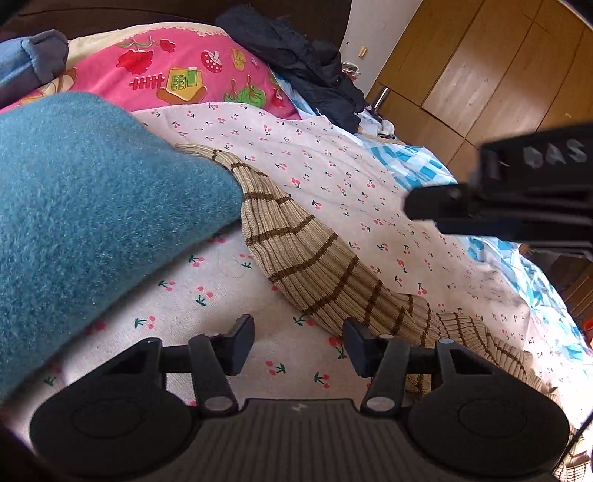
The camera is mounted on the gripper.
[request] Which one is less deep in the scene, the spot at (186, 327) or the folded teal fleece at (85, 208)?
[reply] folded teal fleece at (85, 208)
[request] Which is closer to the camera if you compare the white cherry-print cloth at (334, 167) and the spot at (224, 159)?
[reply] spot at (224, 159)
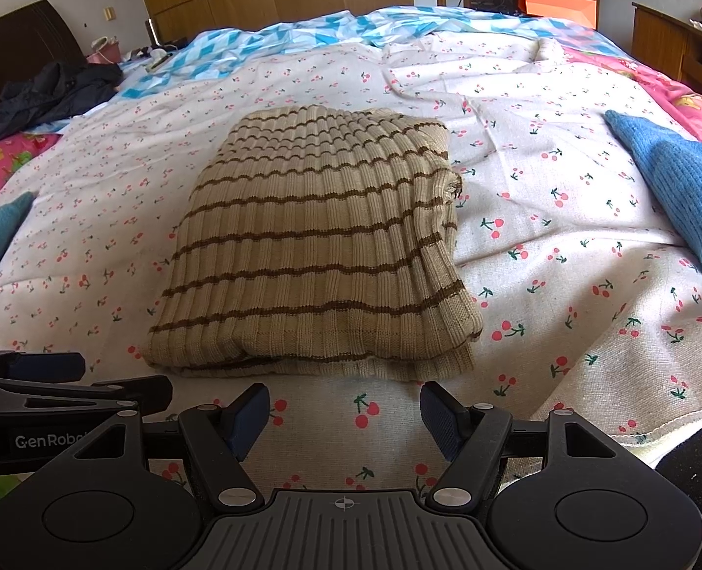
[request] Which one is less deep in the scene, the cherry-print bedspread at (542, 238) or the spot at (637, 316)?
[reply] spot at (637, 316)
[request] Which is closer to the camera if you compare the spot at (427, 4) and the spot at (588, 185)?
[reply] spot at (588, 185)
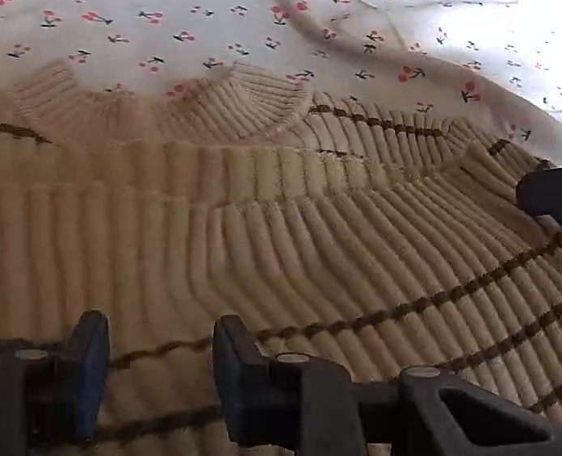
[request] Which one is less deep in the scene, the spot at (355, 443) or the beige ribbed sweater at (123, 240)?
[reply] spot at (355, 443)
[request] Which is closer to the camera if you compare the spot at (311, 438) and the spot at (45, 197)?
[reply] spot at (311, 438)
